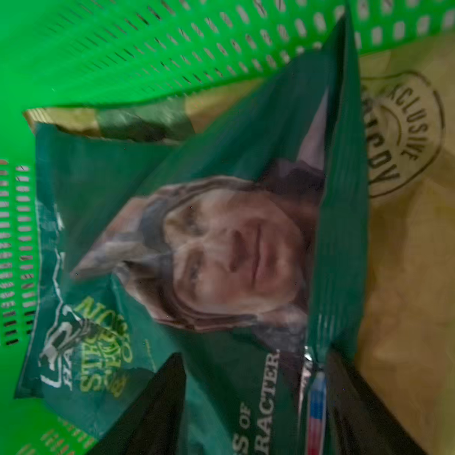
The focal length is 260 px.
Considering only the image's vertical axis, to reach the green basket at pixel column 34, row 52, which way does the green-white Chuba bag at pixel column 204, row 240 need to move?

up

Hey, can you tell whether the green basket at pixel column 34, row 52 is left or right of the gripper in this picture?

left

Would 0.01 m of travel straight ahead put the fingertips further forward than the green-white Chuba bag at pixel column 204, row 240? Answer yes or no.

no

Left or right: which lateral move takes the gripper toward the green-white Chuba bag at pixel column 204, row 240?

left

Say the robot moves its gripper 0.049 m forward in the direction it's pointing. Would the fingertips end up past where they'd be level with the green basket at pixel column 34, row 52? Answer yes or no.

no

